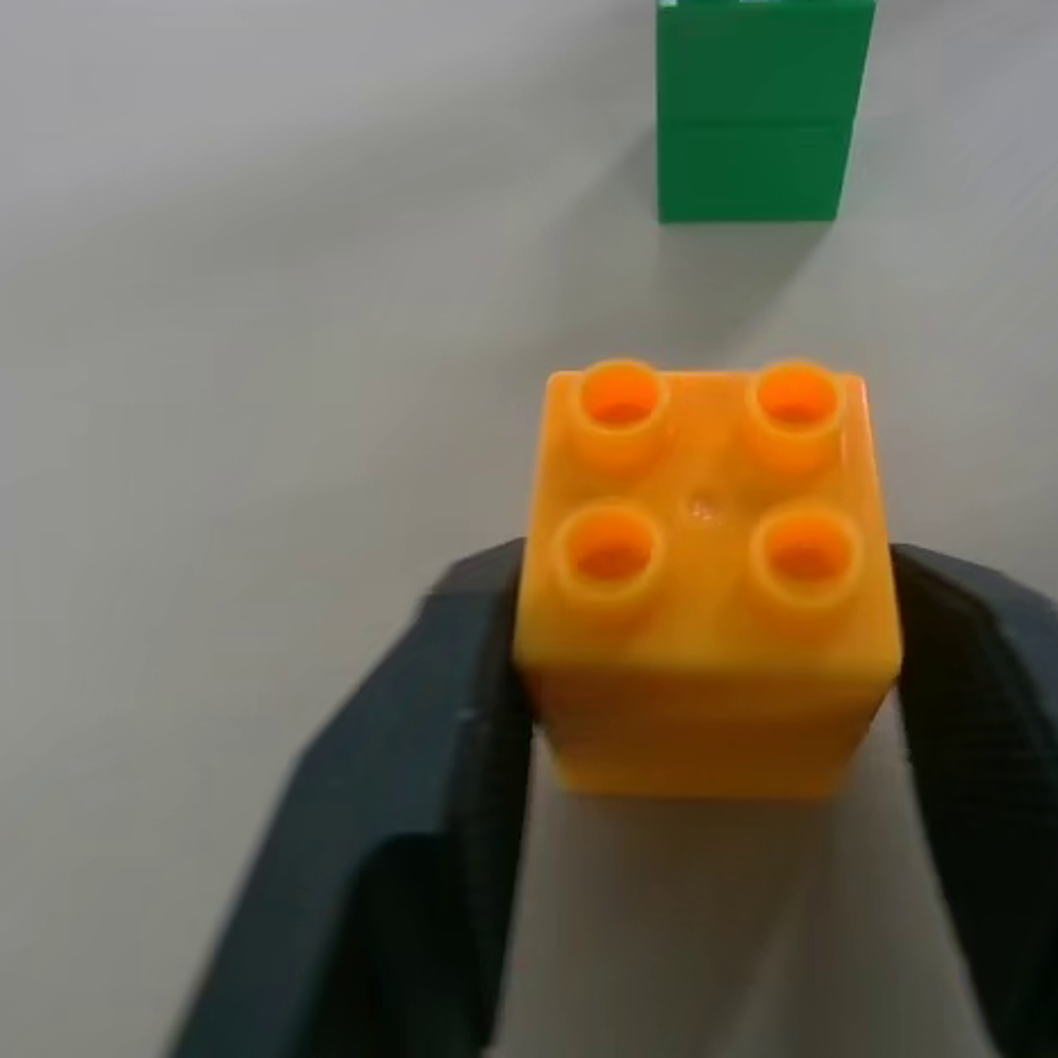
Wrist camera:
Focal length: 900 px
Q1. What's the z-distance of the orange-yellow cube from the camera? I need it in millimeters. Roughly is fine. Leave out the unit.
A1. 76

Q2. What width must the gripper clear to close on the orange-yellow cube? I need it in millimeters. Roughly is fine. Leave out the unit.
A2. 32

